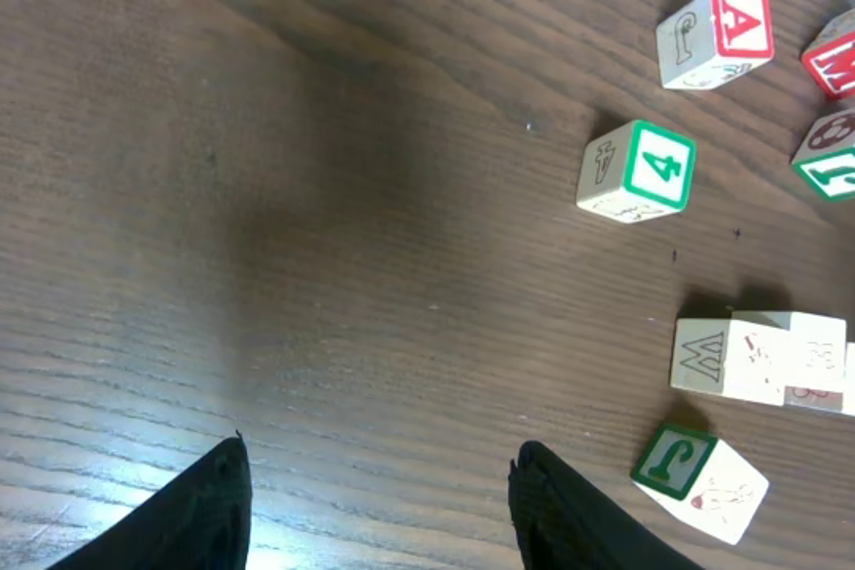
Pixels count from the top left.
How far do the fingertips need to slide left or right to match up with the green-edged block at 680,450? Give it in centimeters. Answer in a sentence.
In the left-right direction, the green-edged block at 680,450 is displaced from the claw by 12.1 cm to the right.
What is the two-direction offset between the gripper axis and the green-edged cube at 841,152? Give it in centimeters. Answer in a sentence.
To line the gripper up with the green-edged cube at 841,152 in its own frame, it should move 20.6 cm to the right and 2.5 cm up.
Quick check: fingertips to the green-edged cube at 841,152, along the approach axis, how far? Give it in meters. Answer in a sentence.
For the fingertips to be even with the green-edged cube at 841,152, the arm must advance 0.161 m.
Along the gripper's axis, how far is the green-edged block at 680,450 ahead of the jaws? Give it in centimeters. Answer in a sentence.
Looking down the gripper's axis, the fingertips are behind the green-edged block at 680,450 by 8.6 cm.
